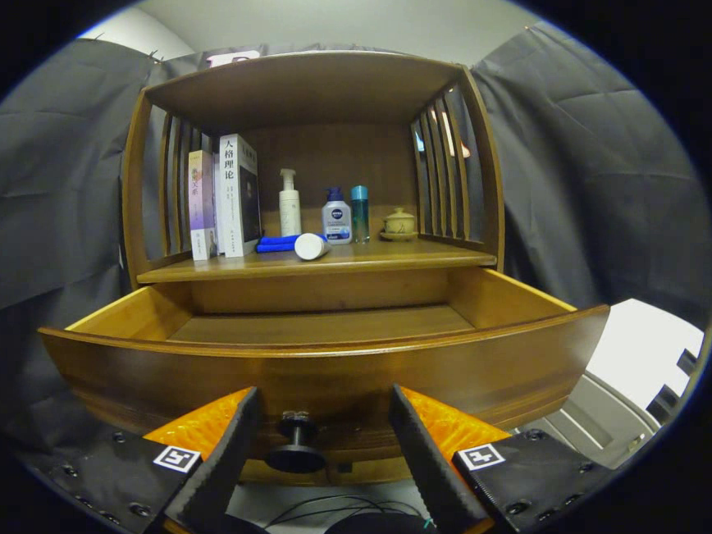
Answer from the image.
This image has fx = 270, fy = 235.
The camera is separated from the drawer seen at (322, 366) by 13.3 centimeters.
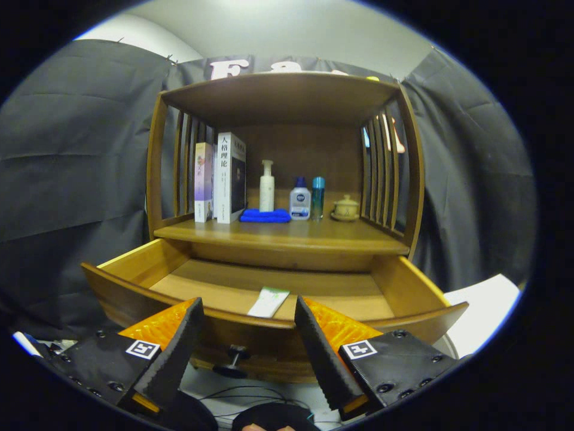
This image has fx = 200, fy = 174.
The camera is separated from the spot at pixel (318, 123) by 60.8 centimeters.
